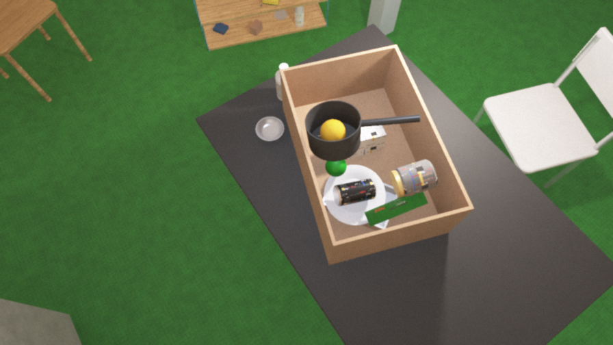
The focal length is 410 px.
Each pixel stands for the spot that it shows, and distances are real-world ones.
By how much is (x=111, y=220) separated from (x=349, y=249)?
166.9 cm

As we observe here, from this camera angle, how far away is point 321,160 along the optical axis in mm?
1425

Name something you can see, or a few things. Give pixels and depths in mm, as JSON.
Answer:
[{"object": "jar", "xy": [413, 179], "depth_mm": 1153}, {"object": "box", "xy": [395, 208], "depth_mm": 1222}, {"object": "bowl", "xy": [269, 129], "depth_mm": 1478}, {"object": "ball", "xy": [336, 168], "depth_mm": 1251}]

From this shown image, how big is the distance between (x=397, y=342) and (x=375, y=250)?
0.875 feet

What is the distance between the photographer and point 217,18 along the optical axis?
2629 mm

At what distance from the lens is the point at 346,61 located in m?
1.36

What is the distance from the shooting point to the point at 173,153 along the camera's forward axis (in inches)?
97.72

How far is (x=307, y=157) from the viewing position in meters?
1.19

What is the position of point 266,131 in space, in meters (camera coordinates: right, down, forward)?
(-0.144, -0.148, 1.474)

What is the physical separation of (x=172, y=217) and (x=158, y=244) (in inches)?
6.38

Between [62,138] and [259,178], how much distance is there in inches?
69.52

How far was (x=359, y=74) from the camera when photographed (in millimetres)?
1442

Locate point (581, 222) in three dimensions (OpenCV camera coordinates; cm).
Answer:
(153.5, 27.7, 229.8)

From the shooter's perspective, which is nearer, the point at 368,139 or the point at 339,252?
the point at 339,252

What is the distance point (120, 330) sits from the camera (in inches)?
80.75

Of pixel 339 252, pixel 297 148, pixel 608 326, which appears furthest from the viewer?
pixel 608 326

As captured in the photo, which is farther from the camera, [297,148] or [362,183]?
[297,148]

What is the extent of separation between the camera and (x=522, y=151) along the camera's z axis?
1968 millimetres
